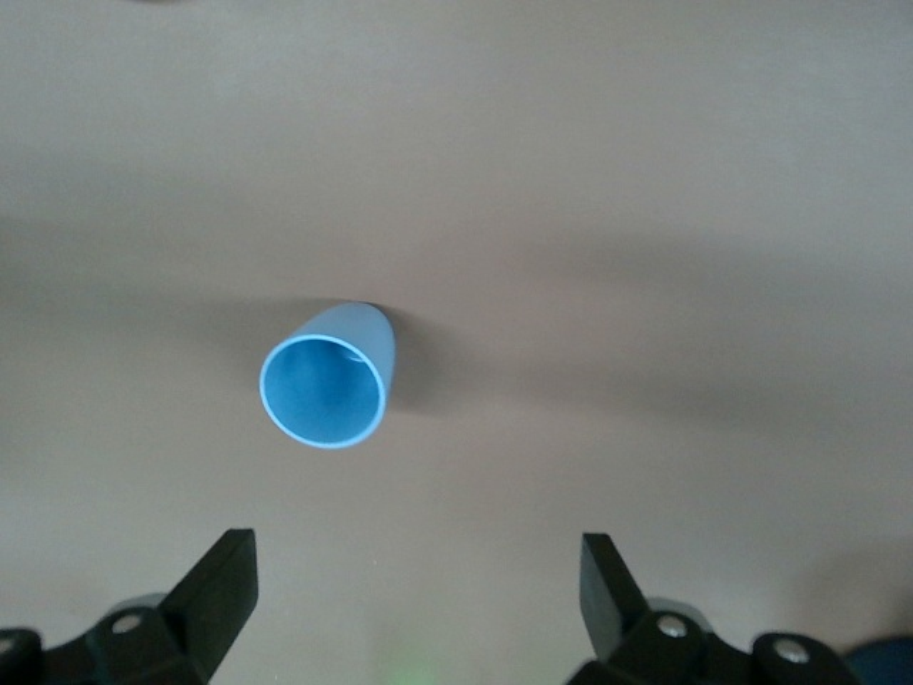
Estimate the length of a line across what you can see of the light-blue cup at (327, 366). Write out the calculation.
Real size ≈ 7.9 cm
Endpoints: (299, 330), (376, 429)
Size in the image = √((376 − 299)² + (429 − 330)²) = 125 px
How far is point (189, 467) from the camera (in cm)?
49.4
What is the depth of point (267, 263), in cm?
41.8
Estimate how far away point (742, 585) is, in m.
0.514
